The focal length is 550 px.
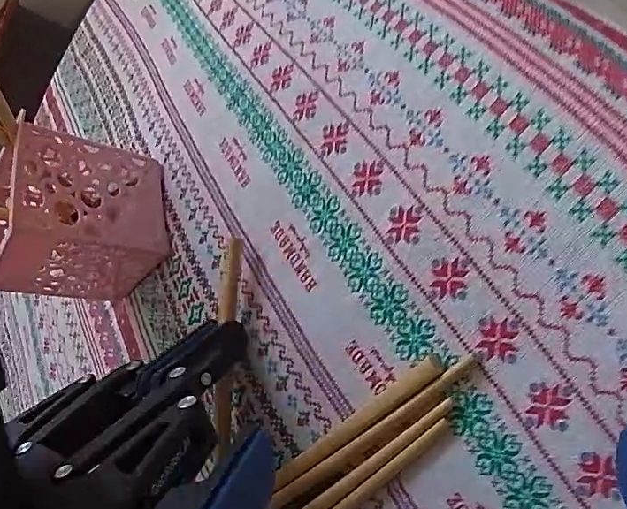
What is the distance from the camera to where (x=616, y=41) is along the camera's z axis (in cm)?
17.8

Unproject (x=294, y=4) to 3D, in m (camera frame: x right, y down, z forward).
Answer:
(-0.016, -0.135, 0.275)

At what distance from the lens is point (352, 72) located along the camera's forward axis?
0.771 ft

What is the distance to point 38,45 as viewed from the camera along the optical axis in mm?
892

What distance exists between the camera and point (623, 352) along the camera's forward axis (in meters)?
0.141

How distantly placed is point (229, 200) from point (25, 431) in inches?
5.91

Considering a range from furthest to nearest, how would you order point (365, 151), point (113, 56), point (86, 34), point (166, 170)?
1. point (86, 34)
2. point (113, 56)
3. point (166, 170)
4. point (365, 151)

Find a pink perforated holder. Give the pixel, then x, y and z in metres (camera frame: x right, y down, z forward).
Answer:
(72,223), at (-0.128, -0.018, 0.267)

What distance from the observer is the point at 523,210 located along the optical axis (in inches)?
6.71

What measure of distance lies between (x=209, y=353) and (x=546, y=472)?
0.143 metres

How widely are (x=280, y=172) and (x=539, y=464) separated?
170mm

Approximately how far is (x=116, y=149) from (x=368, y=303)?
7.57 inches

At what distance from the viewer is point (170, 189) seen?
32.2cm

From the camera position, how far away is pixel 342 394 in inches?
8.33

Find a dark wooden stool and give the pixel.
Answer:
(24, 55)

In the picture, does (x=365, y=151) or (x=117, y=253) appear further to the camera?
(x=117, y=253)

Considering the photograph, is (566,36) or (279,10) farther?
(279,10)

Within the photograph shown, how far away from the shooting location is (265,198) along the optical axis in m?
0.260

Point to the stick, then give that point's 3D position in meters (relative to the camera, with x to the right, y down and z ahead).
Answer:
(232, 276), at (-0.039, 0.010, 0.257)

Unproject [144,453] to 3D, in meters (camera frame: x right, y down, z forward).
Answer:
(-0.060, 0.064, 0.170)
